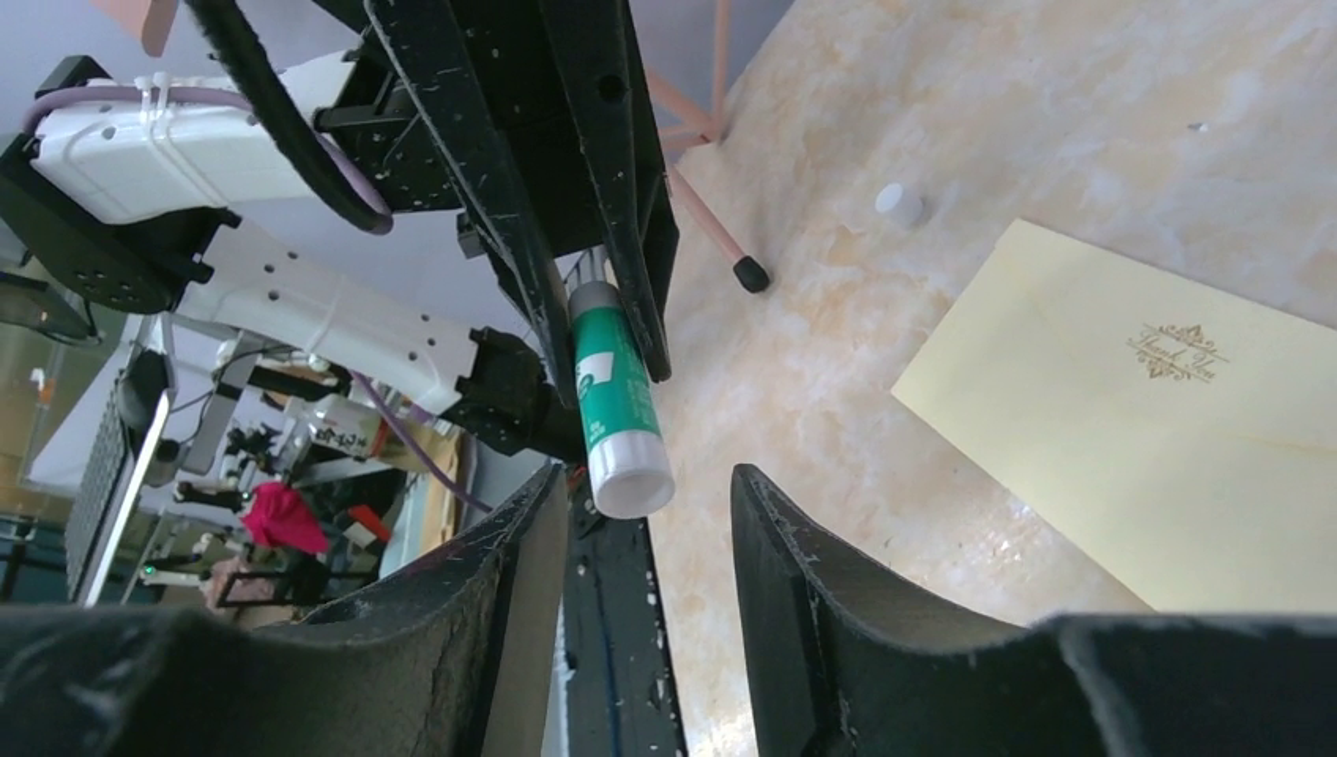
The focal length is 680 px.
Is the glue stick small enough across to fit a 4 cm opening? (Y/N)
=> Y
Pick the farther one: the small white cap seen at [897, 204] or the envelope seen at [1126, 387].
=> The small white cap
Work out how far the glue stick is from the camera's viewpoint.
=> 16.0 cm
